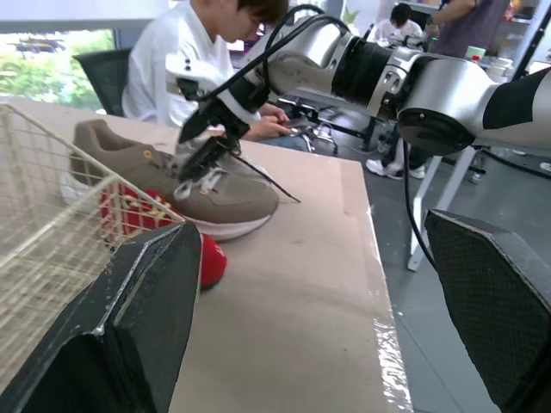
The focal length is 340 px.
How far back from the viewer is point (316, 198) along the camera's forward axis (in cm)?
52.2

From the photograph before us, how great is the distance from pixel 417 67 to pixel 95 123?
34.8 cm

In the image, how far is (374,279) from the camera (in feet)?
1.27

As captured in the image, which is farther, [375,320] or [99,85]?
[99,85]

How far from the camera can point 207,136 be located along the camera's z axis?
40.7 centimetres

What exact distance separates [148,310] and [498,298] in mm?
69

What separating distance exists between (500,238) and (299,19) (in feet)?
0.98

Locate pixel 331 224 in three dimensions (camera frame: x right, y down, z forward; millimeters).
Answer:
(71, 25, 468)

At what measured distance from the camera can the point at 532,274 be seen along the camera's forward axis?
6.3 cm

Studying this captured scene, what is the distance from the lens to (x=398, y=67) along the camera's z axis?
0.30 m

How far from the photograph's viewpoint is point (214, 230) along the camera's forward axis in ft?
1.29

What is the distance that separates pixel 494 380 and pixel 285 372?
0.23m

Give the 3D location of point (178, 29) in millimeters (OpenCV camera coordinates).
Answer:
(-254, -442, 841)

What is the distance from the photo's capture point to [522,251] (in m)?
0.07

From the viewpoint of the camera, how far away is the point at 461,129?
28.5cm

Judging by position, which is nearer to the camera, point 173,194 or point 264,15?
point 173,194

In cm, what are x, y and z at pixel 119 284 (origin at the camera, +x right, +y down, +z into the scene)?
(-3.0, 1.4, 6.2)

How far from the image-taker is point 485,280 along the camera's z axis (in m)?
0.07

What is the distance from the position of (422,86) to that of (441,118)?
3.4cm

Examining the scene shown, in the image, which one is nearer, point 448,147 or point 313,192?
point 448,147

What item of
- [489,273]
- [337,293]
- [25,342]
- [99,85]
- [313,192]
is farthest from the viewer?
[99,85]

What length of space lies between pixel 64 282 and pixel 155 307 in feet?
0.96

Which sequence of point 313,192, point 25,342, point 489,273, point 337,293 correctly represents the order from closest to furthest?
point 489,273 → point 25,342 → point 337,293 → point 313,192
